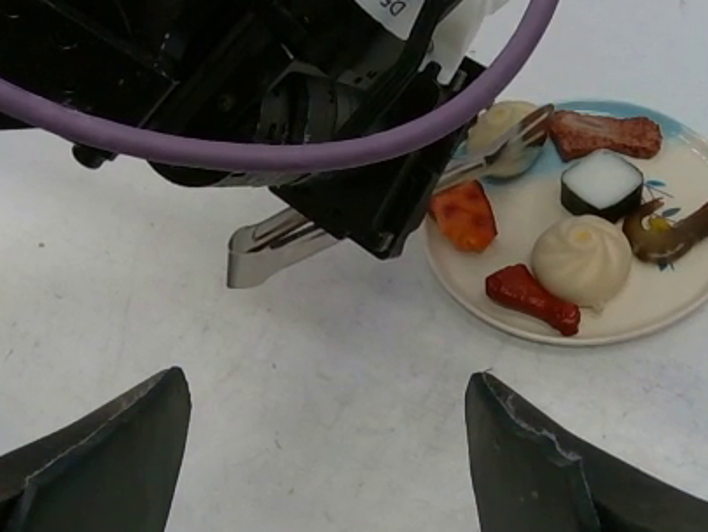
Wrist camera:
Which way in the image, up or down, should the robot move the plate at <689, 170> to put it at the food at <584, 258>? down
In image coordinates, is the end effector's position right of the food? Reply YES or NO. NO
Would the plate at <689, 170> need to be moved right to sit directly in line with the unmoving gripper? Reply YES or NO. NO
